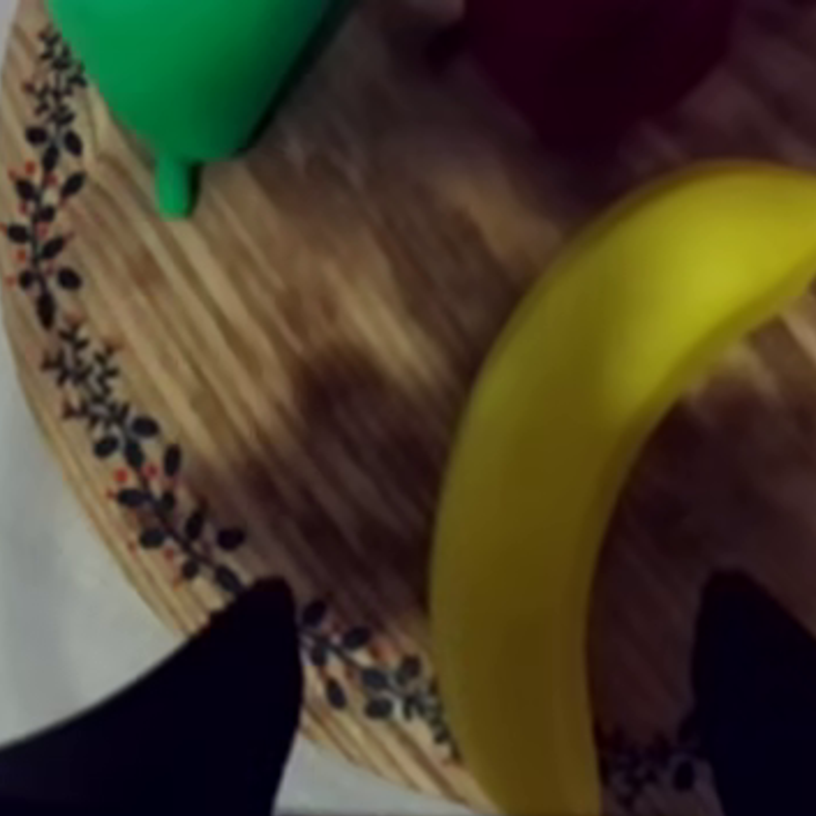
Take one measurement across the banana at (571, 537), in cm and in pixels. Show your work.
Actual size ≈ 12.3 cm
Opposite edges: (456, 739), (782, 169)
Size in the image = √((782 − 456)² + (739 − 169)²) = 657 px
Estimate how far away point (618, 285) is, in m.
0.149
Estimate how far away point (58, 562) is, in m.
0.212
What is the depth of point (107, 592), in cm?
21.1
